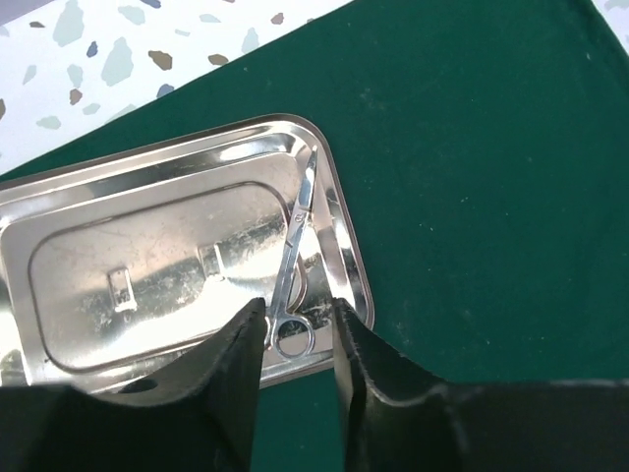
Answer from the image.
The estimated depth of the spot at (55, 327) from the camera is 23.8 centimeters.
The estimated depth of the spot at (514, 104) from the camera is 26.3 centimeters.
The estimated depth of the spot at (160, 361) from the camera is 23.8 centimeters.
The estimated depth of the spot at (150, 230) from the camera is 24.7 centimeters.
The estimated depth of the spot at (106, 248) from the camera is 24.5 centimeters.
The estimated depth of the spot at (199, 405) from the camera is 6.2 centimeters.
